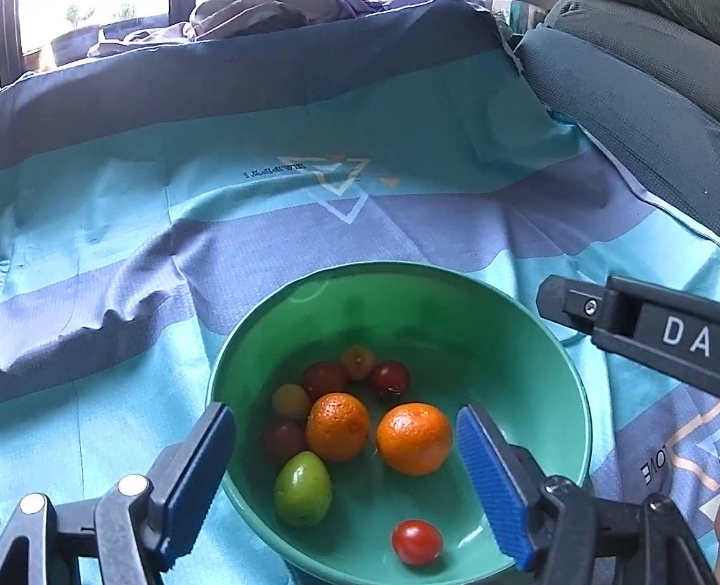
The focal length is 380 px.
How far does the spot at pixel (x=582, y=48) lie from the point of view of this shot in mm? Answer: 586 millimetres
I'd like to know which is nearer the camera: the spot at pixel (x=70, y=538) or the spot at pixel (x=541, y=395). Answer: the spot at pixel (x=70, y=538)
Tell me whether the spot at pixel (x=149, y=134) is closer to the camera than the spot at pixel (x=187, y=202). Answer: no
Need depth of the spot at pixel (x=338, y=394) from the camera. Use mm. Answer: 223 millimetres
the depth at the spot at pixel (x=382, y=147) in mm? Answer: 570 millimetres
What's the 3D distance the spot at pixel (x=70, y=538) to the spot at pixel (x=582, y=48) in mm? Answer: 957 millimetres
